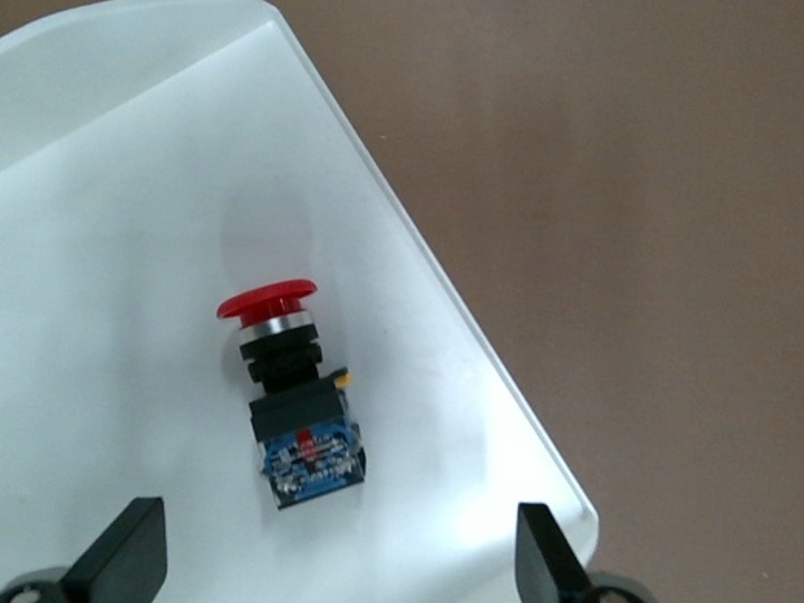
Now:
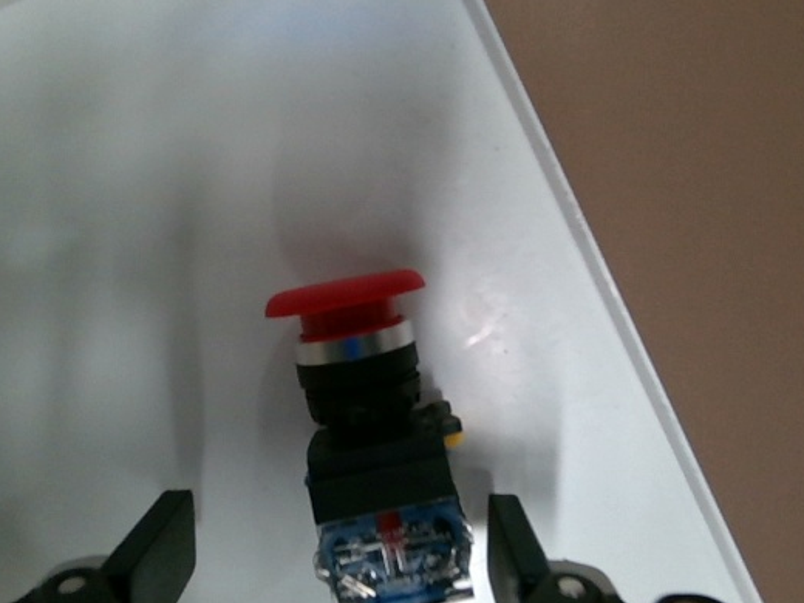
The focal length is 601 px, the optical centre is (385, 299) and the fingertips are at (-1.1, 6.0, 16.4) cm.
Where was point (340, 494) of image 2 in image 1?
[271, 421]
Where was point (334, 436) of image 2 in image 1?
[265, 386]
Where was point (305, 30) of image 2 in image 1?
[234, 141]
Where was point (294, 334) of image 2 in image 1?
[238, 327]
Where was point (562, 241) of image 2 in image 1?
[412, 256]
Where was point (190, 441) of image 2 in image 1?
[177, 411]
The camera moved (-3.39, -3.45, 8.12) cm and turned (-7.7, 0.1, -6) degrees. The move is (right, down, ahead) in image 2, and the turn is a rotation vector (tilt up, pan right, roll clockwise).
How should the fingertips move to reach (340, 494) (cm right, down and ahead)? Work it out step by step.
Match in image 1: (271, 421)
Lens distortion: small
With the camera's turn undone = (271, 421) rotated by (7.7, -0.1, 6) degrees = (264, 326)
Parallax in y = 326 - 494 = -168 px
Pixels from centre = 326 - 299 = 27 px
Depth = (focal length * move down - pixels from centre * move ahead) / parallax = (601 * (-3.45) - 27 * 8.12) / (-168) = (-2073.45 - 219.24) / (-168) = -2292.69 / (-168) = 13.6 cm
Right of the camera = (x - centre x) * depth / focal length = (340 - 385) * 13.6 / 601 = -1.0 cm
Down from the camera = (y - centre y) * depth / focal length = (494 - 299) * 13.6 / 601 = 4.4 cm
From the fingertips = (right, down, depth) - fingertips = (-1.0, 4.4, 13.6) - (-1.1, 6.0, 16.4) = (0.1, -1.6, -2.8) cm
If I closed now, would that point be between the fingertips? no
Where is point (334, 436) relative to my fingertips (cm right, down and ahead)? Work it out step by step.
Match in image 1: (265, 386)
Lens distortion: small
With the camera's turn undone = (265, 386) rotated by (7.7, -0.1, 6) degrees = (261, 292)
Parallax in y = 292 - 436 = -144 px
Pixels from centre = 292 - 299 = -7 px
Depth = (focal length * move down - pixels from centre * move ahead) / parallax = (601 * (-3.45) - (-7) * 8.12) / (-144) = (-2073.45 - (-56.84)) / (-144) = -2016.61 / (-144) = 14.0 cm
Right of the camera = (x - centre x) * depth / focal length = (334 - 385) * 14.0 / 601 = -1.2 cm
Down from the camera = (y - centre y) * depth / focal length = (436 - 299) * 14.0 / 601 = 3.2 cm
From the fingertips = (right, down, depth) - fingertips = (-1.2, 3.2, 14.0) - (-1.1, 6.0, 16.4) = (-0.1, -2.8, -2.4) cm
If I closed now, would that point be between the fingertips? no
